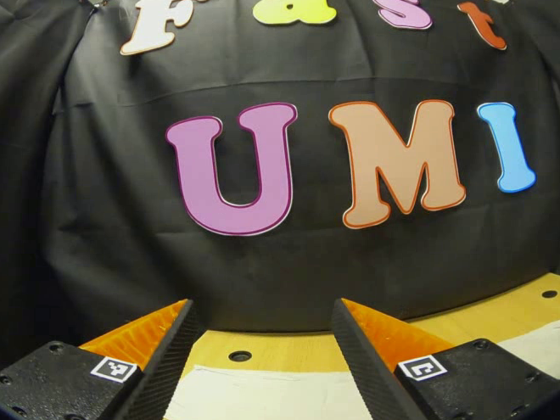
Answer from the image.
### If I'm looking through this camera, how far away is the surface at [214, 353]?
~57.2 centimeters

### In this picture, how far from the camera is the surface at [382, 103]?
~56.7 centimeters

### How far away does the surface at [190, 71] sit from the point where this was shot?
~57.3 centimeters

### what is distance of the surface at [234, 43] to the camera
~56.8 centimeters

